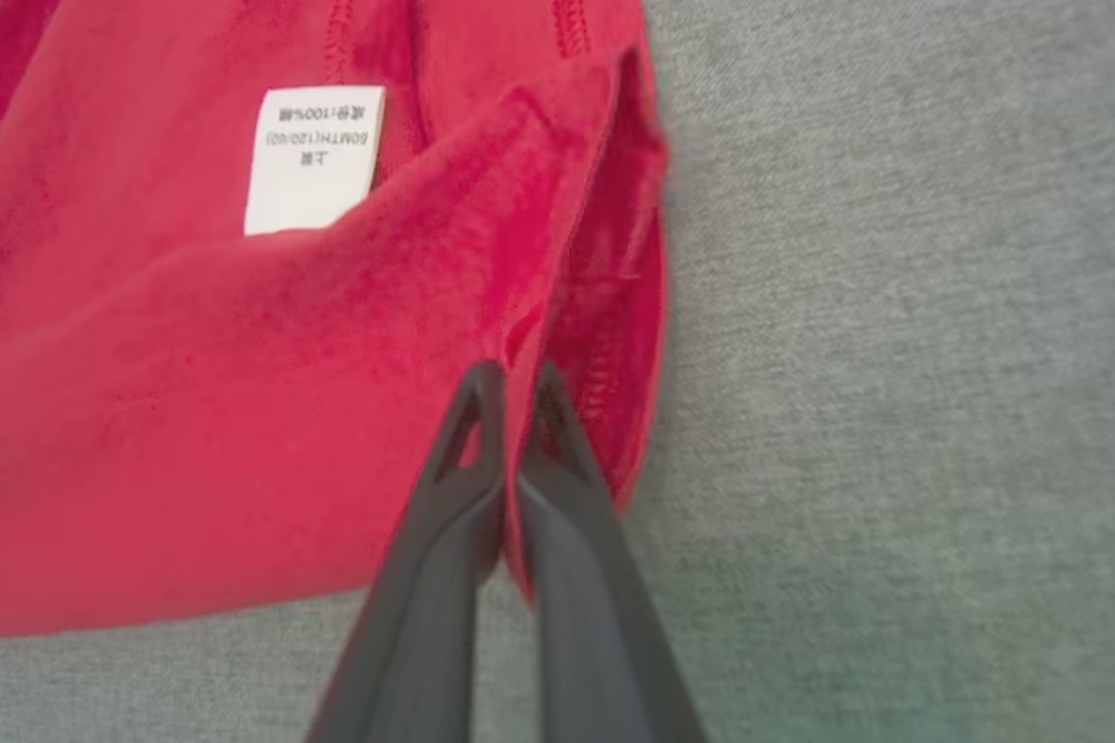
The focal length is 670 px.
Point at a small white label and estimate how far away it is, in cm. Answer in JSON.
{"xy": [316, 159], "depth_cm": 12.8}
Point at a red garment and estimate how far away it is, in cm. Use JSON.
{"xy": [76, 410], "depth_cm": 14.2}
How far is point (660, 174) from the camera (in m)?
0.113
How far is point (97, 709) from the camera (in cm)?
14.2
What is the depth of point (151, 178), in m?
0.162
